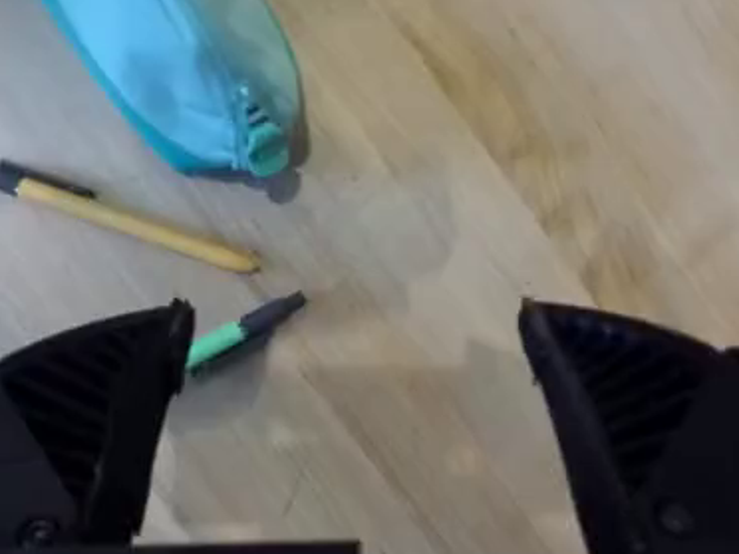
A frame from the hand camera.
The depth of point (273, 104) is two hundred eighty-six millimetres.
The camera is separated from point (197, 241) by three hundred forty-one millimetres.
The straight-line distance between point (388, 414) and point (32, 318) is one hundred seventy-four millimetres.
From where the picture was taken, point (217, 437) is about three hundred forty-three millimetres away.
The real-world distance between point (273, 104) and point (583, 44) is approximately one hundred eighty-five millimetres.
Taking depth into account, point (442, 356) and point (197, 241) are one hundred thirty-one millimetres apart.
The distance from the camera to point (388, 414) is three hundred fifty-two millimetres.
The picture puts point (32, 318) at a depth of three hundred thirty-eight millimetres.
